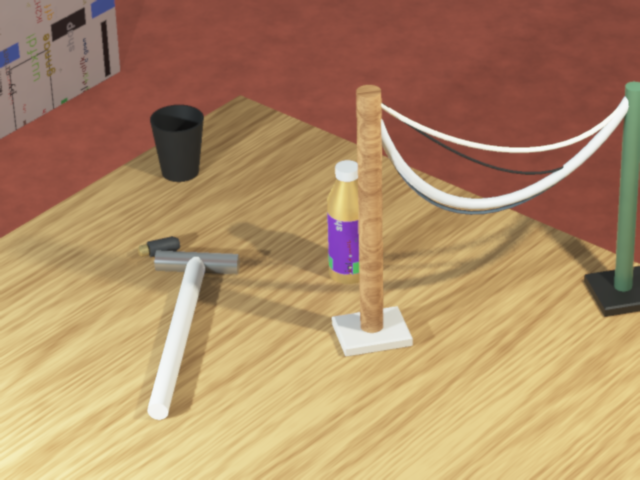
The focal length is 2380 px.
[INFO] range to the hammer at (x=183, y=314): 304 cm
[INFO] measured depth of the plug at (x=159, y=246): 318 cm
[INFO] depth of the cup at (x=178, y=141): 330 cm
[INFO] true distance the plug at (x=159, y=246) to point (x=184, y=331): 20 cm
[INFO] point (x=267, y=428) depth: 288 cm
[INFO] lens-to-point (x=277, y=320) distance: 306 cm
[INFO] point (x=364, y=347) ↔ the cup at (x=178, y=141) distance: 48 cm
